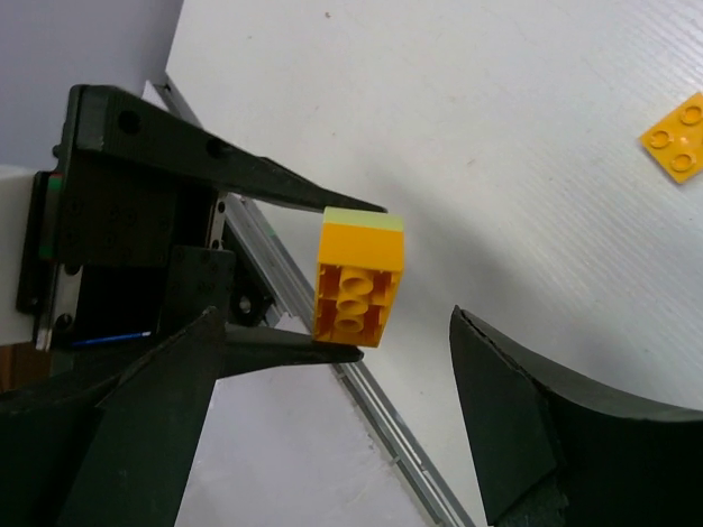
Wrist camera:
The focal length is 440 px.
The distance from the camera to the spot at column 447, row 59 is 32.0 centimetres.
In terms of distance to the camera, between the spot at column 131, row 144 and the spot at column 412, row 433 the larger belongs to the spot at column 412, row 433.
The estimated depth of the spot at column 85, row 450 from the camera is 7.4 centimetres.
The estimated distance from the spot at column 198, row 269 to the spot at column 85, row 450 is 14.1 centimetres.
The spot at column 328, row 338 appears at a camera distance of 19.9 centimetres.
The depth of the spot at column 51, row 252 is 14.6 centimetres.
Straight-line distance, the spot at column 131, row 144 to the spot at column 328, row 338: 11.0 centimetres.
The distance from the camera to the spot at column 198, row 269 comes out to 20.9 centimetres.
